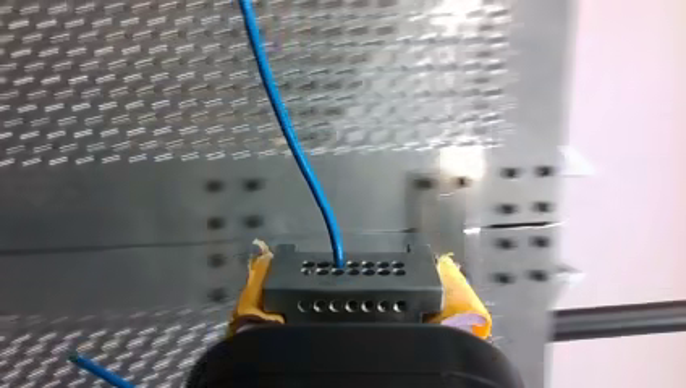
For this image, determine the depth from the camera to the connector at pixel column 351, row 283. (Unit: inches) 4.2 inches
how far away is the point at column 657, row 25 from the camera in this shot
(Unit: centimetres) 40.5 centimetres
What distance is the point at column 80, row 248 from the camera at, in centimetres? 38.8 centimetres
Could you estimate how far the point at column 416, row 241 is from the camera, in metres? 0.406 metres
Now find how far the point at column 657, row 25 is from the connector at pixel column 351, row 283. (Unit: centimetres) 42.9 centimetres
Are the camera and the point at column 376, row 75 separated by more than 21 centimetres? yes
